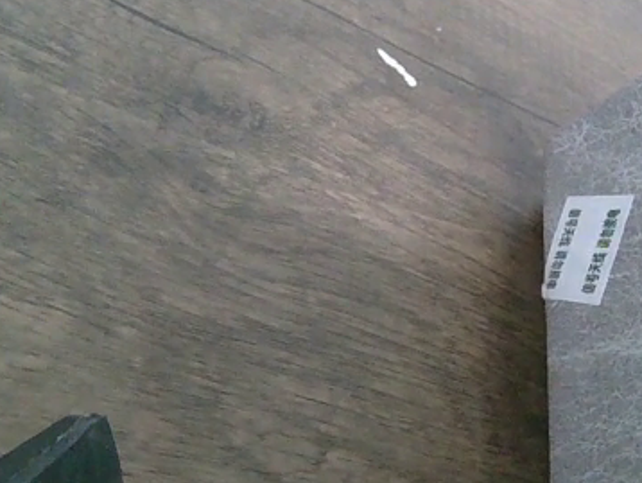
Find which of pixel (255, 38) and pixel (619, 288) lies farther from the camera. It would be pixel (255, 38).
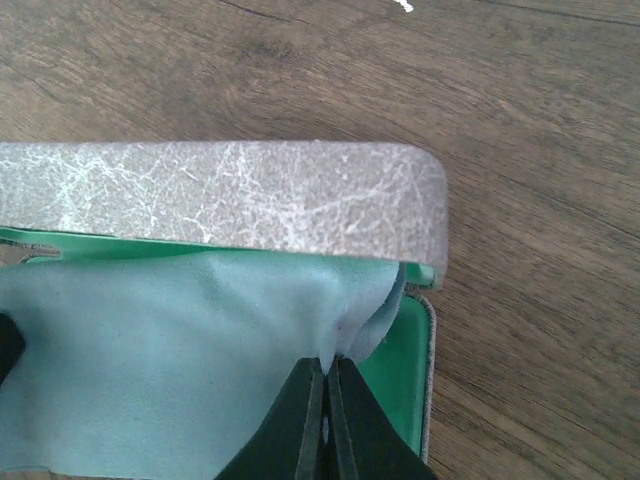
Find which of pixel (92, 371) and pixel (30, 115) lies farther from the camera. It would be pixel (30, 115).
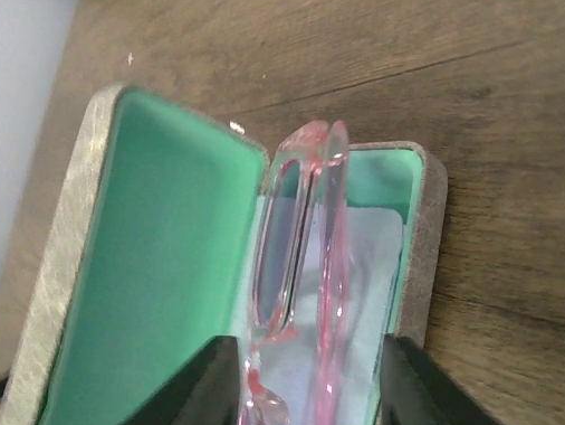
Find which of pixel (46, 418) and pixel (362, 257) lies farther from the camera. It would be pixel (362, 257).
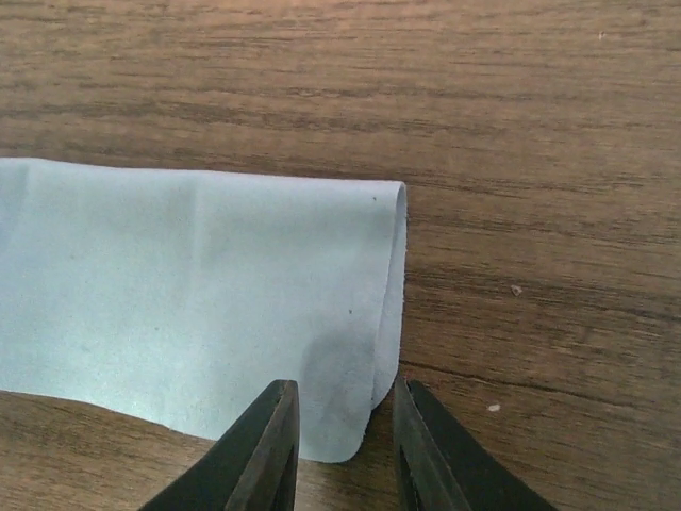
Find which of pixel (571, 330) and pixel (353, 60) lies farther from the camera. It would be pixel (353, 60).
